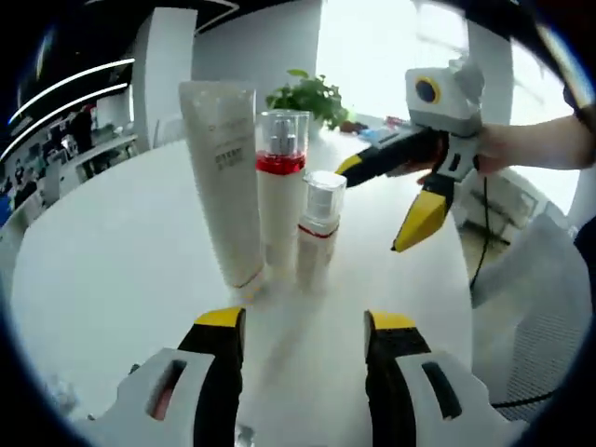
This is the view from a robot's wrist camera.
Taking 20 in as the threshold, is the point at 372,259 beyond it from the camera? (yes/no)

no

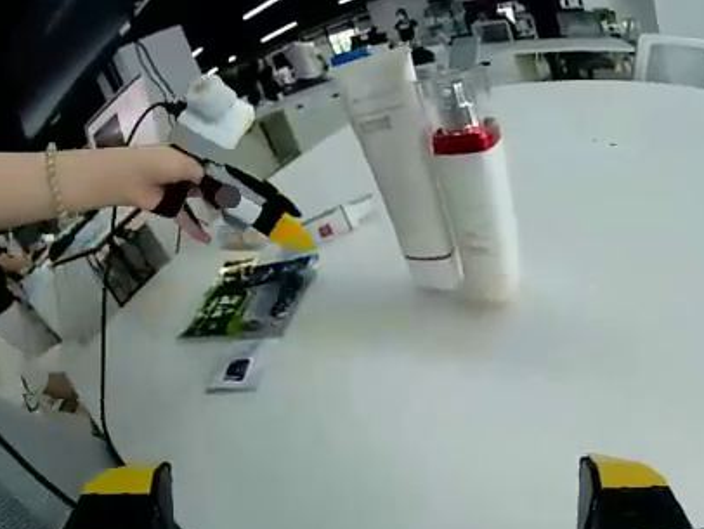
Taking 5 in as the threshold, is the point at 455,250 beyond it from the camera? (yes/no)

yes

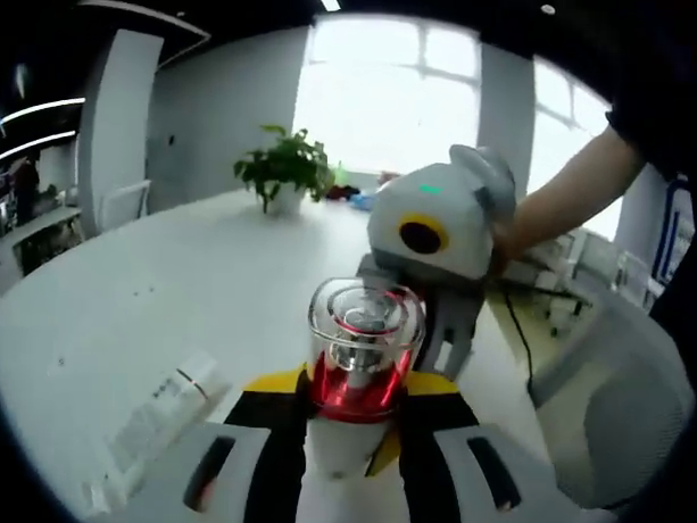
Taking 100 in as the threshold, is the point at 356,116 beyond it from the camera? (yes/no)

no

